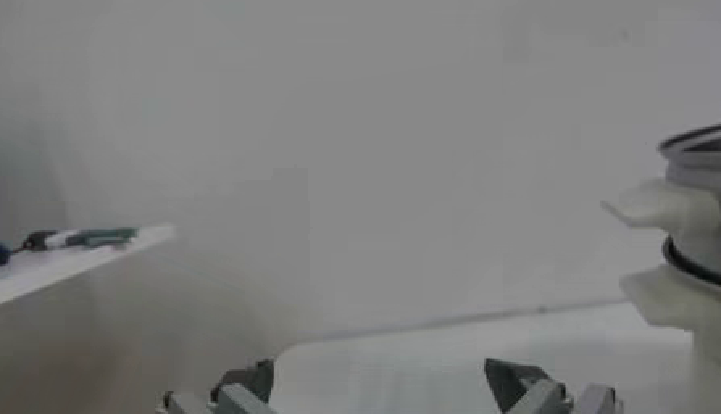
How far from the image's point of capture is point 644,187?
0.337 m

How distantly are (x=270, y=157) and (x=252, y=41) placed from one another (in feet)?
0.494

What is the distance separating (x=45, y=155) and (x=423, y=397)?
64.4cm

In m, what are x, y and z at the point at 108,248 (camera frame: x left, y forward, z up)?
(0.251, 0.521, -0.042)

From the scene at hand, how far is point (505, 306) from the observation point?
0.703 meters

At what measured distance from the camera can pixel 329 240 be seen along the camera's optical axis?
73.0 centimetres

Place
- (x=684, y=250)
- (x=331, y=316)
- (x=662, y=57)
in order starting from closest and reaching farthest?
(x=684, y=250), (x=662, y=57), (x=331, y=316)

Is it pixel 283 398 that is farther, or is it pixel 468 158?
pixel 468 158

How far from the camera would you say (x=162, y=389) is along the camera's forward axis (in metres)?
0.815

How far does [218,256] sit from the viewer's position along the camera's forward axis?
2.497ft

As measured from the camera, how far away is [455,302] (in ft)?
2.342

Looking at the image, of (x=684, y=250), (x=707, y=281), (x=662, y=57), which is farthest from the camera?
(x=662, y=57)

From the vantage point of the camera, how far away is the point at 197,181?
2.452 feet

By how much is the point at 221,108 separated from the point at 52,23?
270 mm

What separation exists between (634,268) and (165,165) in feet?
2.108

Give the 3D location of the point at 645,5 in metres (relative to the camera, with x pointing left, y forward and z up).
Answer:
(-0.324, 0.619, 0.227)

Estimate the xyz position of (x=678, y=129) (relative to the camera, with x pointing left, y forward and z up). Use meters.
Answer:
(-0.374, 0.632, 0.090)

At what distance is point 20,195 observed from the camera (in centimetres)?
79.7

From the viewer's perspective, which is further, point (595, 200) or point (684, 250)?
point (595, 200)

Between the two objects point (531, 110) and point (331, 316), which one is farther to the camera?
point (331, 316)

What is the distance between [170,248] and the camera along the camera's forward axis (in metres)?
0.770

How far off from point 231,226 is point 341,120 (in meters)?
0.217

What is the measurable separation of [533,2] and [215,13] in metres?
0.397
